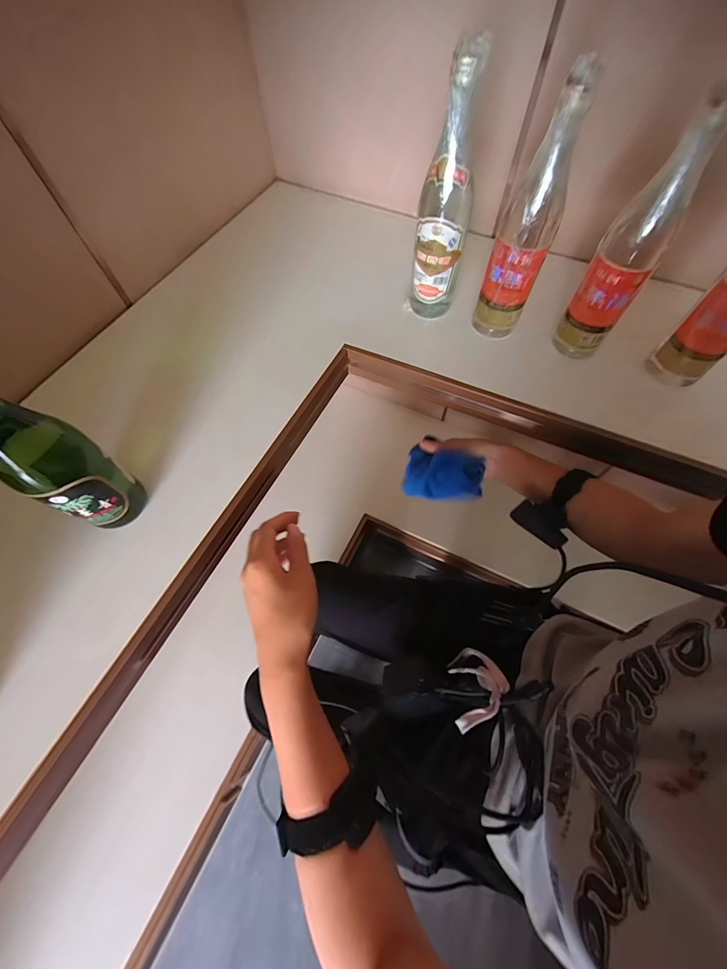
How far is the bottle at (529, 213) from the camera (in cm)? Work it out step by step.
Endpoints: (601, 61), (481, 335)
Physical size: about 36.3 cm
Size in pixels = sqrt((601 - 481)^2 + (335 - 61)^2) = 299 px
Focal length: about 360 px
Distance = focal length * physical size / size in pixels = 360 * 36.3 / 299 = 43.7 cm
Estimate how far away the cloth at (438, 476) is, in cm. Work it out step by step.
Endpoints: (405, 471), (483, 481)
Physical size: about 12.3 cm
Size in pixels = sqrt((483 - 405)^2 + (481 - 471)^2) = 79 px
Distance = focal length * physical size / size in pixels = 360 * 12.3 / 79 = 56.1 cm
